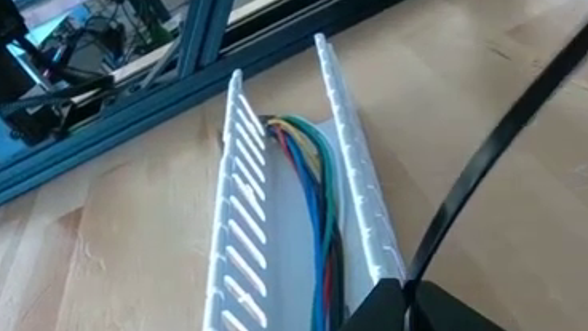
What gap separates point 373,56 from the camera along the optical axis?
0.334m

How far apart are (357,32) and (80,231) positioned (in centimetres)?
22.4

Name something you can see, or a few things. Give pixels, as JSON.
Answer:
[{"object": "black ziptie strap", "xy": [518, 112]}, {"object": "cables", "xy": [312, 197]}]

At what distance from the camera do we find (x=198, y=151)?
13.27 inches

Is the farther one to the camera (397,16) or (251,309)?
(397,16)

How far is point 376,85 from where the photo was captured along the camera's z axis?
11.97 inches

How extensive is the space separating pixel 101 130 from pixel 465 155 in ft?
0.904

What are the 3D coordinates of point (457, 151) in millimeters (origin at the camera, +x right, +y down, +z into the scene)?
(73, -7, 225)

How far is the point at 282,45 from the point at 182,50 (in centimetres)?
7.0

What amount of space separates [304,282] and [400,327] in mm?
130

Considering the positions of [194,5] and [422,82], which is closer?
[422,82]

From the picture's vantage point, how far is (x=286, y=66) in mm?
381

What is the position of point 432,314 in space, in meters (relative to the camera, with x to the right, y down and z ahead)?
(0.023, 0.024, 0.082)

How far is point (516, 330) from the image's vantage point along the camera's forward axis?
0.479ft

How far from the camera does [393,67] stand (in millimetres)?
310

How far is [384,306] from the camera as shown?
0.086 metres

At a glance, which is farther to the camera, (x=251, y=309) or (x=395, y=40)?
(x=395, y=40)

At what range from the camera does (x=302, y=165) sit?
263 mm
